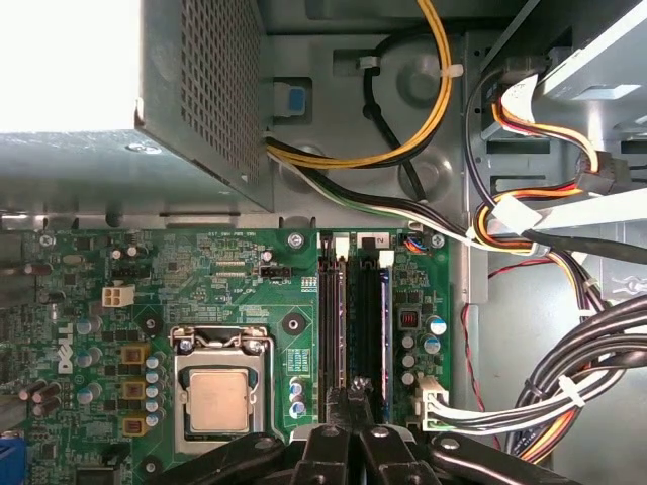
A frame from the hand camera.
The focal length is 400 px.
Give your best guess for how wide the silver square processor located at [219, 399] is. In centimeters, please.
about 3.1 centimeters
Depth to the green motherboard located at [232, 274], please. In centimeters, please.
about 20.8 centimeters
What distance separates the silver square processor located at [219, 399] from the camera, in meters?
about 0.202 meters
